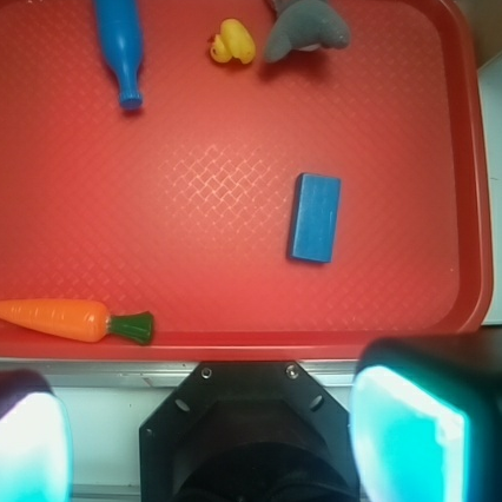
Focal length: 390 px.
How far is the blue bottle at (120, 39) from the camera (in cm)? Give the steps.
Physical size ≈ 3.0 cm
Edge pixels: (100, 42), (141, 36)
Apparent size = √((141 - 100)² + (42 - 36)²) = 41 px
Distance from the camera = focal length · physical size / apparent size = 390 · 3.0 / 41 = 28.5 cm
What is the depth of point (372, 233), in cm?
29.1
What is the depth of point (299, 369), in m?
0.262
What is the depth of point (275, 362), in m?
0.266
